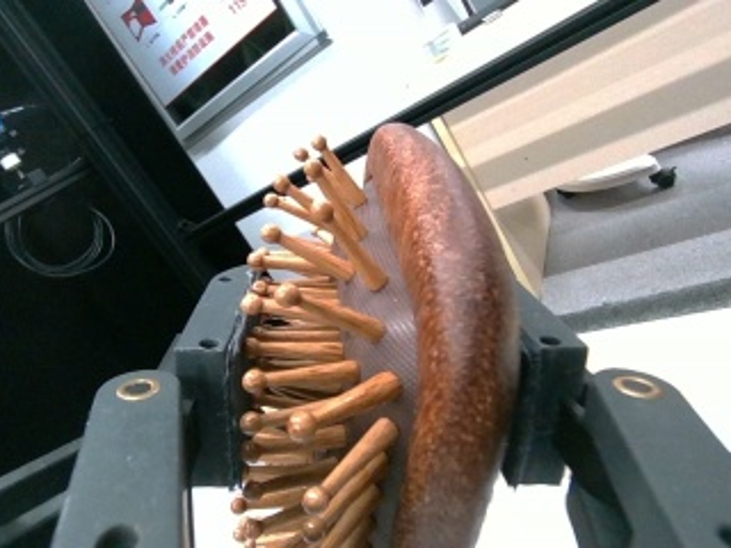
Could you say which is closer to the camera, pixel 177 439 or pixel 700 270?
pixel 177 439

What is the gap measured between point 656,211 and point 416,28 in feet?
2.87

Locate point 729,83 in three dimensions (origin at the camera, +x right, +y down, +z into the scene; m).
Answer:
(0.719, -0.379, 1.058)

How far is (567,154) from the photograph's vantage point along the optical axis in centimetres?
122.7

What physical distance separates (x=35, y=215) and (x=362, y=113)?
35.46 inches

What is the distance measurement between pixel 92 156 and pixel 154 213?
22.0 cm

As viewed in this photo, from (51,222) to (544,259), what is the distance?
1.45 meters

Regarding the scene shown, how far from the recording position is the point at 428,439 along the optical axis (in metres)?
0.07

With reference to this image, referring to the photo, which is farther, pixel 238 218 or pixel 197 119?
pixel 197 119

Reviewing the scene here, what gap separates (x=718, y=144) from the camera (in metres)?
1.64

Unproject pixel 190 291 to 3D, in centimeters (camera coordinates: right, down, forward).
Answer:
(-53.7, 5.3, 148.0)

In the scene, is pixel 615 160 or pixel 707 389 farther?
pixel 615 160

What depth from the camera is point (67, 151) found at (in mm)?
1260

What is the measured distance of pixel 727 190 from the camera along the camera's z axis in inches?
56.53

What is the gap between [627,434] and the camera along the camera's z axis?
0.07 meters

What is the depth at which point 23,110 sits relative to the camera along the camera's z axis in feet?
3.88

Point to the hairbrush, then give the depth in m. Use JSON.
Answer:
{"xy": [428, 343], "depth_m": 0.071}

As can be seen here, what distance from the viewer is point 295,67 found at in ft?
4.18
